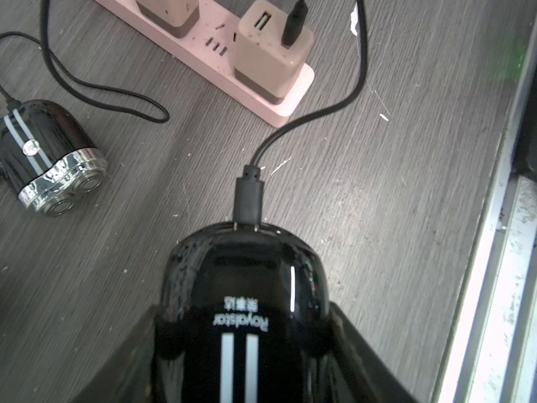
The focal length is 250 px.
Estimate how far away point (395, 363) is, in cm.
17.6
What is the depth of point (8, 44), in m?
0.209
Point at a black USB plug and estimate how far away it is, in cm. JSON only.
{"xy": [294, 23], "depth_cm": 12.9}
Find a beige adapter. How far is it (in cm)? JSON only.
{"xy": [271, 58], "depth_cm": 14.2}
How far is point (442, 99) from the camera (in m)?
0.220
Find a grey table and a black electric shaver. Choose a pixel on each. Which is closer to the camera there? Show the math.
Grey table: at (395, 213), depth ≈ 19.8 cm
Black electric shaver: at (242, 291), depth ≈ 6.7 cm
Comparison: 6.7 < 19.8
Closer to the camera: black electric shaver
